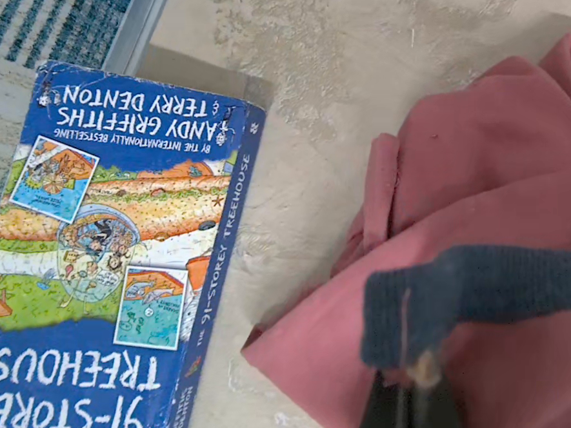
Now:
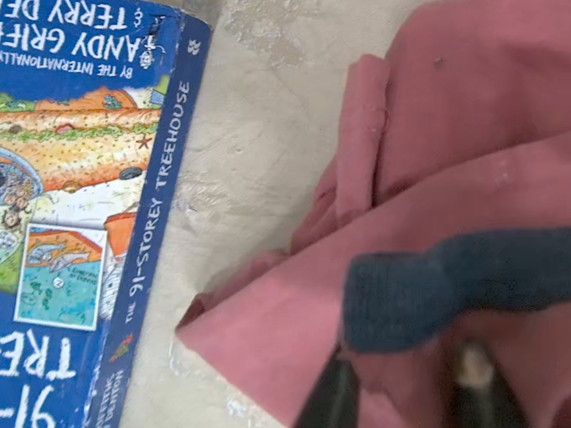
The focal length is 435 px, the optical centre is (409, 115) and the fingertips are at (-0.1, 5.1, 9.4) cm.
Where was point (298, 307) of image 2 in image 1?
[335, 317]
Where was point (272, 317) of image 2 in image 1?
[316, 329]
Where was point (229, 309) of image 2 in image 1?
[284, 326]
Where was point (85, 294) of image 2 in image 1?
[169, 321]
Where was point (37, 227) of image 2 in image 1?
[134, 269]
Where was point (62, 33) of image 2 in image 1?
[159, 120]
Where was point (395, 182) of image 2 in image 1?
[403, 222]
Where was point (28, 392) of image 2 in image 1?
[122, 401]
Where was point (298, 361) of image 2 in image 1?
[335, 366]
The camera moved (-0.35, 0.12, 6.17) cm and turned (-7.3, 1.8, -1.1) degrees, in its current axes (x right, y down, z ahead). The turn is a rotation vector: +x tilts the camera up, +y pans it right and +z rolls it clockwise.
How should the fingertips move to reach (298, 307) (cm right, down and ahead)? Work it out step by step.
In image 1: (335, 317)
Lens distortion: small
Without the rotation = (335, 317) rotated by (7.3, -1.8, 1.1) degrees = (322, 253)
Disparity in y = 253 − 307 = -54 px
Pixels from centre = 253 − 115 = 138 px
Depth = (focal length × move down − pixels from centre × move ahead) / disparity = (435 × 0.12 − 138 × 6.17) / (-54) = (52.2 − 851.46) / (-54) = -799.26 / (-54) = 14.8 cm
Right of the camera ≈ -3.8 cm
Down from the camera ≈ 6.1 cm
Offset = (right, down, depth) − fingertips = (-3.8, 6.1, 14.8) − (-0.1, 5.1, 9.4) = (-3.7, 1.0, 5.4) cm
Is that point where the fingertips would close? no
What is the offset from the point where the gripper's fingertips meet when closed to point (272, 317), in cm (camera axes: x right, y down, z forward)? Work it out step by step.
In image 1: (316, 329)
Lens distortion: small, but non-square pixels can throw off triangulation
Depth ≈ 14.9 cm
Right of the camera ≈ -4.7 cm
Down from the camera ≈ 6.5 cm
Offset = (right, down, depth) − fingertips = (-4.7, 6.5, 14.9) − (-0.1, 5.1, 9.4) = (-4.6, 1.4, 5.5) cm
Is that point where the fingertips would close? no
